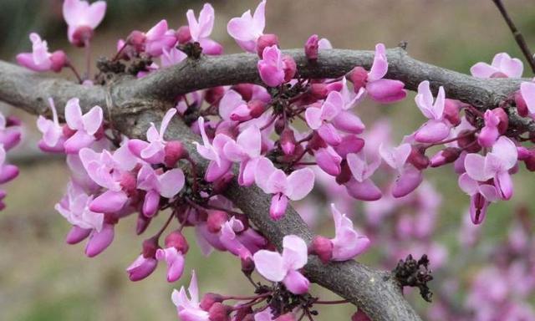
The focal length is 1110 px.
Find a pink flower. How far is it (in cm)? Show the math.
Location: (213, 153)
Endpoints: (203, 118), (219, 177)
Apparent size = √((219 - 203)² + (177 - 118)²) = 61 px
Actual size ≈ 1.1 cm
Depth = focal length × actual size / apparent size = 1110 × 1.1 / 61 = 20.0 cm
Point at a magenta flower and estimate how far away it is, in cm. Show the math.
Location: (109, 176)
Endpoints: (107, 150), (112, 212)
Apparent size = √((112 - 107)² + (212 - 150)²) = 62 px
Actual size ≈ 1.2 cm
Depth = focal length × actual size / apparent size = 1110 × 1.2 / 62 = 21.5 cm
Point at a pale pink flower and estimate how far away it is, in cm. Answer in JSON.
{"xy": [282, 185], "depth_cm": 19.6}
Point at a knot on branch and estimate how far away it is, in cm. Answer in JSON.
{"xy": [415, 275], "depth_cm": 19.7}
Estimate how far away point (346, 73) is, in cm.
20.9
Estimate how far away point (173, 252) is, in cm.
20.8
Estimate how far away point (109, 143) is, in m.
0.229
